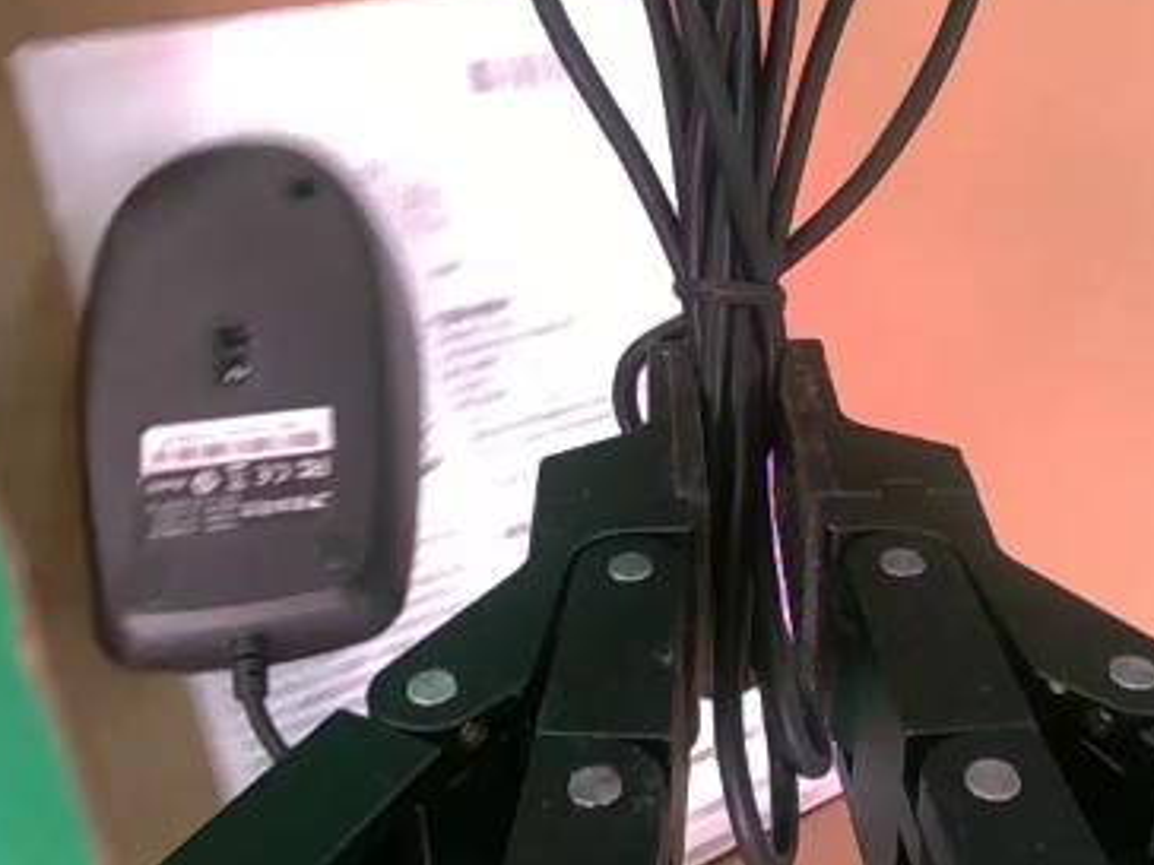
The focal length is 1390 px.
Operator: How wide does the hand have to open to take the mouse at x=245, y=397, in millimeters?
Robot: Just about 60 mm.
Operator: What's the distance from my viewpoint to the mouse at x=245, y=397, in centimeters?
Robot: Its depth is about 25 cm.
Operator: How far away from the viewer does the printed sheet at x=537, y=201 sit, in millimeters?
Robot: 321 mm, roughly.
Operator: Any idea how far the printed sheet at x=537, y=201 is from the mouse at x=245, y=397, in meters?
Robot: Around 0.09 m.
